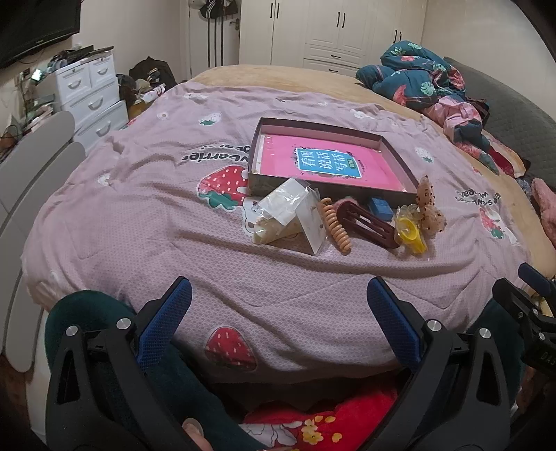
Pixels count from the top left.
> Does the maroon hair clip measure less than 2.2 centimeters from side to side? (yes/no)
No.
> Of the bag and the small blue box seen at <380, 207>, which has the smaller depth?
The bag.
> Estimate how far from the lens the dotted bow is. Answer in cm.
25.8 centimeters.
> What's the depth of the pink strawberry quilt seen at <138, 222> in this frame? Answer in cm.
25.2 centimeters.
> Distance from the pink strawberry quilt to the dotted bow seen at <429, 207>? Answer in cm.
41.7 centimeters.
